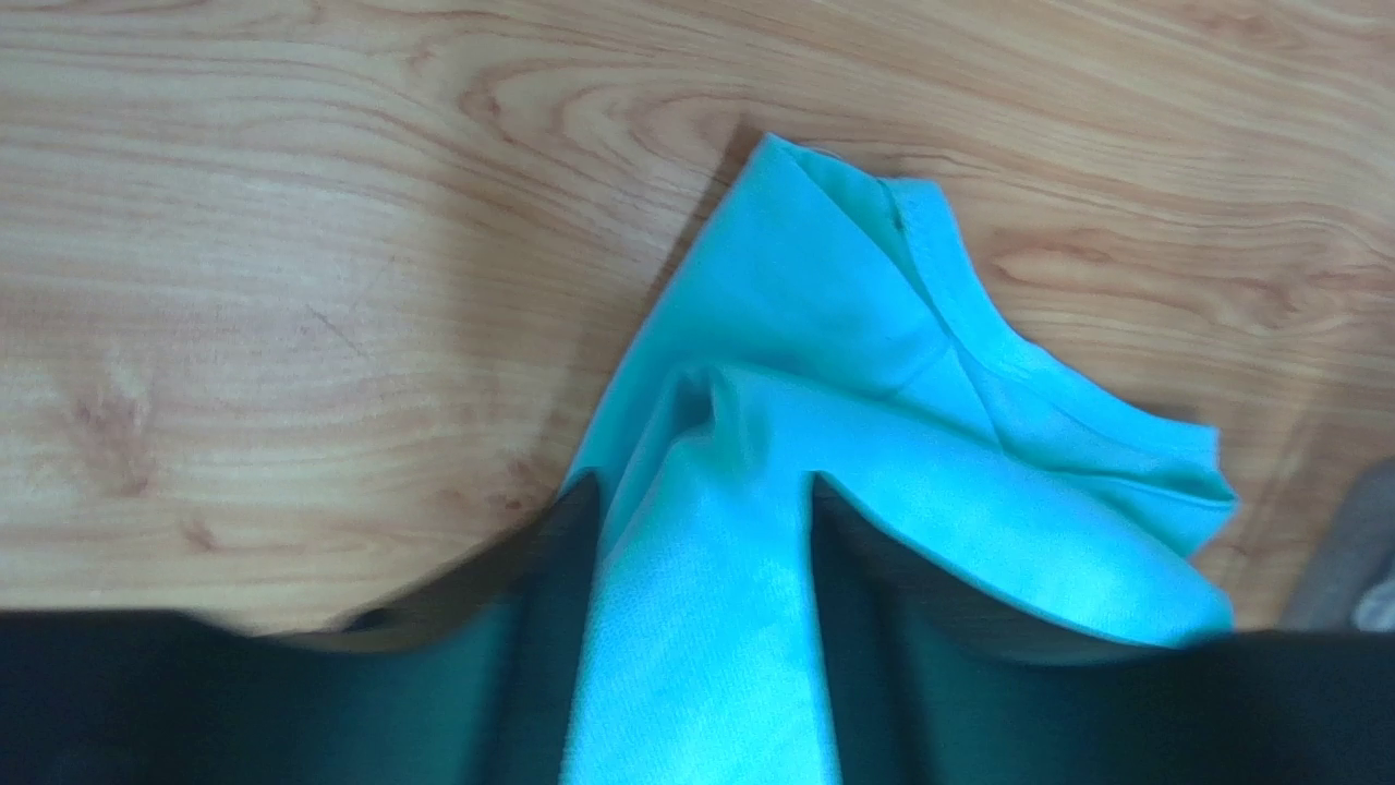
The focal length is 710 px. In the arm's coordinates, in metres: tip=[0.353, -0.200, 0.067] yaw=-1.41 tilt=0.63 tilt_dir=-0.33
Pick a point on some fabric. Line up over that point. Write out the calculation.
Fabric: pixel (825, 358)
Going straight down, the gripper lands at: (655, 425)
Gap right in the image ~ 0.052 m
Gap up in the image ~ 0.012 m
Image right, in the arm's axes = (cos(yaw), sin(yaw)) = (cos(-1.41), sin(-1.41)) = (0.160, -0.987)
Image up, in the arm's axes = (-sin(yaw), cos(yaw)) = (0.987, 0.160)
Move = gap right * image right + gap up * image up = 0.052 * (0.160, -0.987) + 0.012 * (0.987, 0.160) = (0.020, -0.049) m
New position = tip + move = (0.353, -0.200) + (0.020, -0.049) = (0.373, -0.249) m
Length of the move = sqrt(0.020**2 + (-0.049)**2) = 0.053 m
Lined up before the move (within 0.02 m)? 0.053 >= 0.02, so no
